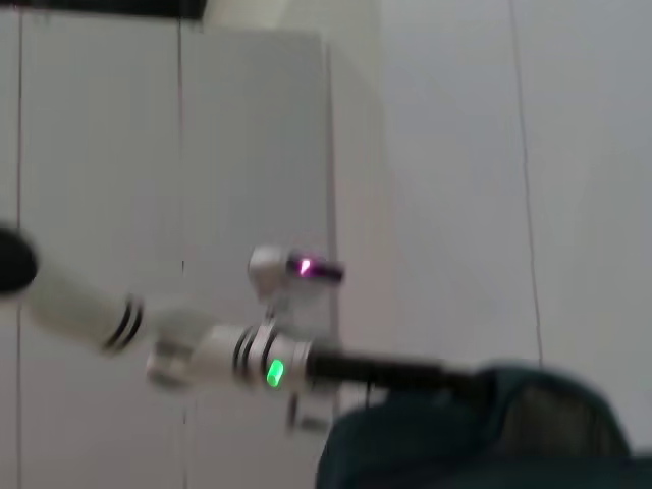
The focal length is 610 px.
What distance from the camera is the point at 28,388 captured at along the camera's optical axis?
1.469m

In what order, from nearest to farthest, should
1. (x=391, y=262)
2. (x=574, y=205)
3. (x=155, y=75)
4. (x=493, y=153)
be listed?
(x=574, y=205) → (x=493, y=153) → (x=391, y=262) → (x=155, y=75)

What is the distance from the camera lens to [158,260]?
1.528 m

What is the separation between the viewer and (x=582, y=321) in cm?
72.7

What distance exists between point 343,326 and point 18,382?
2.561 ft

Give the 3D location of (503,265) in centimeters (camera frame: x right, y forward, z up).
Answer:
(24.0, 87.1, -2.5)

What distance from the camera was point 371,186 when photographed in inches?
54.12

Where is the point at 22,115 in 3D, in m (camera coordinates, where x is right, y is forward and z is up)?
(-0.741, 1.490, 0.315)

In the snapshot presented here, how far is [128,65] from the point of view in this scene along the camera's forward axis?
1547 millimetres

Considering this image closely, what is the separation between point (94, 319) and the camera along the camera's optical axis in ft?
1.749

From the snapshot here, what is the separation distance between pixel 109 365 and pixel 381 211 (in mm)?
764

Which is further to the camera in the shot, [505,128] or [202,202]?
[202,202]

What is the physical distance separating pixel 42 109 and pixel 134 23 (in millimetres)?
311

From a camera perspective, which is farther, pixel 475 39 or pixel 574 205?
pixel 475 39

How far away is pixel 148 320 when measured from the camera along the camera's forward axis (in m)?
0.571

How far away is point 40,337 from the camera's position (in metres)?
1.475

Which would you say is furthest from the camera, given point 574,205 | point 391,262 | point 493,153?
point 391,262

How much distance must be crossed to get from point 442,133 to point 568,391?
66.0 centimetres

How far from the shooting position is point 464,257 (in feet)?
3.172

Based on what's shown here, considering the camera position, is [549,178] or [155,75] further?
[155,75]

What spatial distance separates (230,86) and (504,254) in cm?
98.3

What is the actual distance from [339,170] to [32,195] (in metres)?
0.745

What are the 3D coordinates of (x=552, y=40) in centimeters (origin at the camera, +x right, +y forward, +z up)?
(26.7, 75.6, 25.1)
